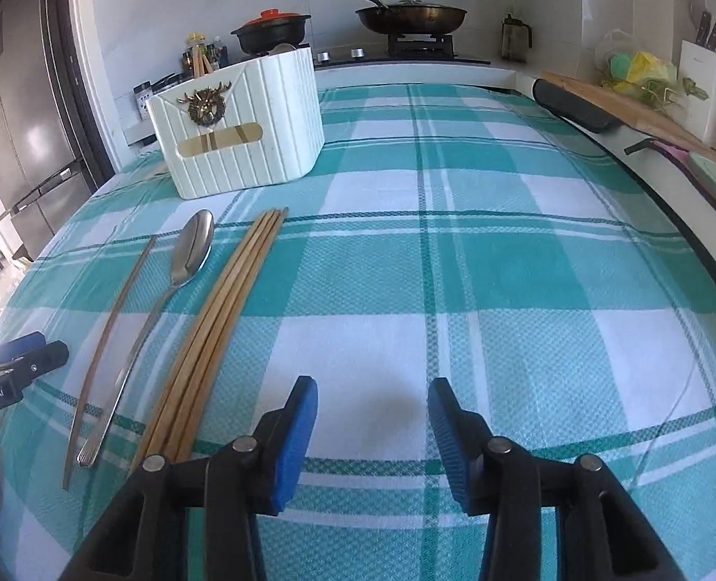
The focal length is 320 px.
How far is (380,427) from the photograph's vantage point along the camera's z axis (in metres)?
0.123

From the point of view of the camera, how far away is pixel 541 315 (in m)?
0.149

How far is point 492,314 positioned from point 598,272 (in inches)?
3.62

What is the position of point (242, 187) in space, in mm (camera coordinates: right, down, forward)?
(-116, -103, 289)

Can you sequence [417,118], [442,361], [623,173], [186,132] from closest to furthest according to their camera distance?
[442,361], [186,132], [623,173], [417,118]

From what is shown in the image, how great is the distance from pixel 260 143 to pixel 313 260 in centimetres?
14.0

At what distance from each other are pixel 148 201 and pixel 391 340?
0.359 m

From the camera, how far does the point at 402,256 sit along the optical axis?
7.64 inches

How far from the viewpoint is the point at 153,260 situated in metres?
0.230

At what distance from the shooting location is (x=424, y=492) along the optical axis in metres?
0.100

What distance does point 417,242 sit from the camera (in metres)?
0.202

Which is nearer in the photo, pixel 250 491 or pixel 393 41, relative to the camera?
pixel 250 491

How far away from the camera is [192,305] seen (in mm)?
185

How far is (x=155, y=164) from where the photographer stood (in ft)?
1.471

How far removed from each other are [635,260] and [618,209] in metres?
0.080

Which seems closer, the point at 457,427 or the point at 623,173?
the point at 457,427

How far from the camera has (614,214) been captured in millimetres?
208

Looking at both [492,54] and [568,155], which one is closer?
[568,155]

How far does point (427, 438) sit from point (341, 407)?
3.9cm

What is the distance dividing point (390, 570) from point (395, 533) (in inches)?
0.62

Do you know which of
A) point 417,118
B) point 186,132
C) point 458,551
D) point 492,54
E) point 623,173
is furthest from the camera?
point 492,54

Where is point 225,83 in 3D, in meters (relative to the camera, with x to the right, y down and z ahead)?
(-0.114, -0.176, 0.210)

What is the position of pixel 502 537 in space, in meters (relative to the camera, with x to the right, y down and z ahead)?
(0.027, 0.047, 0.042)
